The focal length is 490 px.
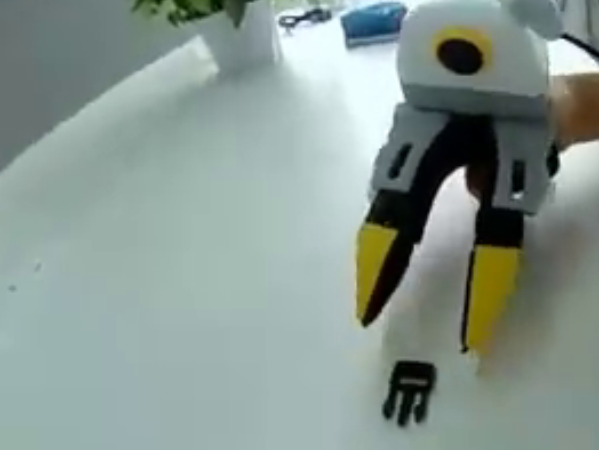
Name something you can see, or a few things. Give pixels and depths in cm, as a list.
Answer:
- white table (35, 428): 26.2 cm

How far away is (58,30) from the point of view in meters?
2.555

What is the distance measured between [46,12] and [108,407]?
303.7cm

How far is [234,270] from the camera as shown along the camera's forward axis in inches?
13.49

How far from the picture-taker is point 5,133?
3.001m

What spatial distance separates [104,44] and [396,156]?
2.827 metres

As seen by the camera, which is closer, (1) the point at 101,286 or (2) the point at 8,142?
(1) the point at 101,286

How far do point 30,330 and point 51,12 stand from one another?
2.870 m

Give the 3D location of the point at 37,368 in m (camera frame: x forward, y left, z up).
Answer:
(0.314, 0.199, -0.097)

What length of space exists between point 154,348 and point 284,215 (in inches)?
5.89

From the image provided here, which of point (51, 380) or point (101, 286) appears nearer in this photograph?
point (51, 380)

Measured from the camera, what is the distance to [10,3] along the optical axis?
2.460 meters

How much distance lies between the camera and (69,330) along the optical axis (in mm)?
343

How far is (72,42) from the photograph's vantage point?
2.594m

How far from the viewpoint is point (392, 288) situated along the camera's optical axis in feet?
0.828

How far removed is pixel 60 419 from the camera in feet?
0.865

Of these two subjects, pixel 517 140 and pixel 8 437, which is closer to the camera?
pixel 517 140

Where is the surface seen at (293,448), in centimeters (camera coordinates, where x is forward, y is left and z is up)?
(20.6, 0.3, -10.2)
